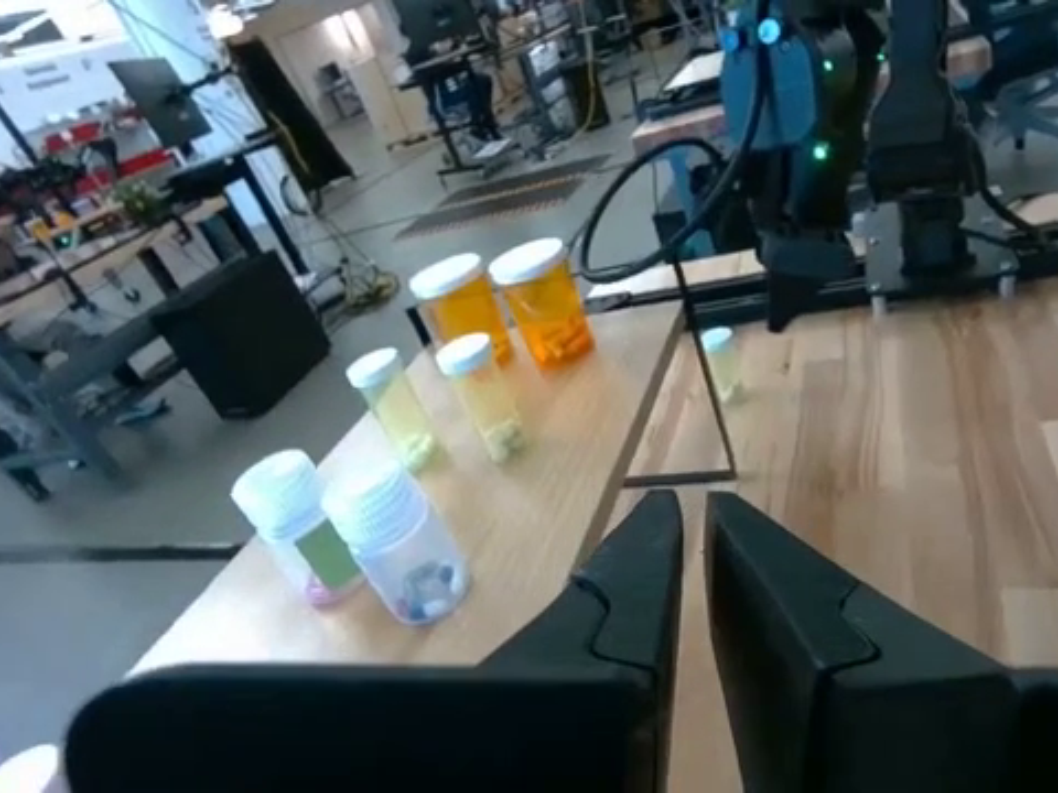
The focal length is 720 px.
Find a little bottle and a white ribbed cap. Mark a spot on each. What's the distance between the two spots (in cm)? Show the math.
Little bottle: at (380, 509), depth ≈ 25.4 cm
White ribbed cap: at (276, 492), depth ≈ 28.0 cm
Gap in the image plane ≈ 5.1 cm
Depth gap = 28.0 - 25.4 = 2.6 cm
Straight-line distance = √(gap in the image plane² + depth gap²) = √(5.1² + 2.6²) = 5.7 cm
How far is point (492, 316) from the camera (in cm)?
43.4
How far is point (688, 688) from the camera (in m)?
0.39
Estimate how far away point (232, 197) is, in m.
3.54
